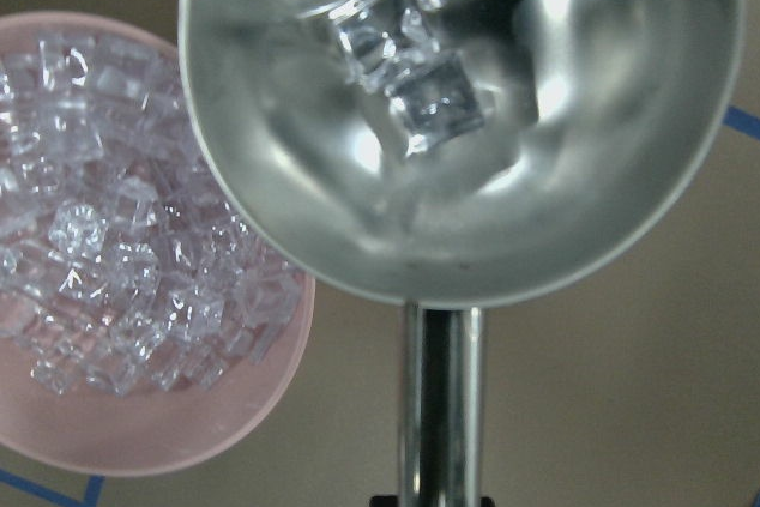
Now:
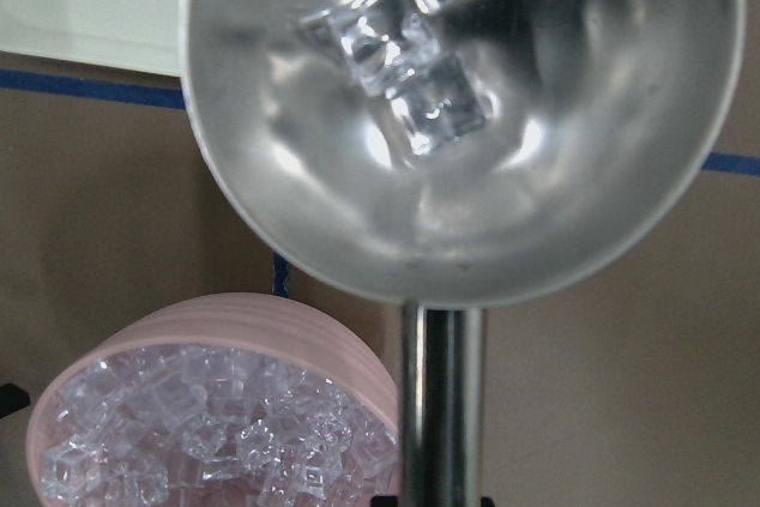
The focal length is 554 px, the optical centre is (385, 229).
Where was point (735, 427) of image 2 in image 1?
[642, 412]
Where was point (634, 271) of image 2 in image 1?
hidden
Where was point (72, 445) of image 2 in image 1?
out of view
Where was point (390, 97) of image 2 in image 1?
moved
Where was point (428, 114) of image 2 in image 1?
moved
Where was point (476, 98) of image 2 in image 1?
moved
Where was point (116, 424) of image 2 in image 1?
out of view
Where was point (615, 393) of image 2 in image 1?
[529, 337]
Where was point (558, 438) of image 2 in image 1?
hidden
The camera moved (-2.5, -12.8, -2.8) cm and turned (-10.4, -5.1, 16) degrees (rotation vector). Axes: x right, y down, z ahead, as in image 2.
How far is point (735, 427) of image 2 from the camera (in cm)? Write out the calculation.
In image 1: (642, 412)
Lens distortion: small
Without the rotation = (642, 412) rotated by (10.4, 5.1, -16) degrees = (723, 228)
Parallax in y = 228 - 427 = -199 px
Pixels from centre = 228 - 229 = -1 px
Depth = (focal length · move down - pixels from centre · move ahead) / parallax = (554 · (-12.8) - (-1) · (-2.8)) / (-199) = (-7091.2 - 2.8) / (-199) = -7094 / (-199) = 35.6 cm
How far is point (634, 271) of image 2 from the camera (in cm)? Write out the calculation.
In image 1: hidden, so can't triangulate
Depth by eye ≈ 31.1 cm
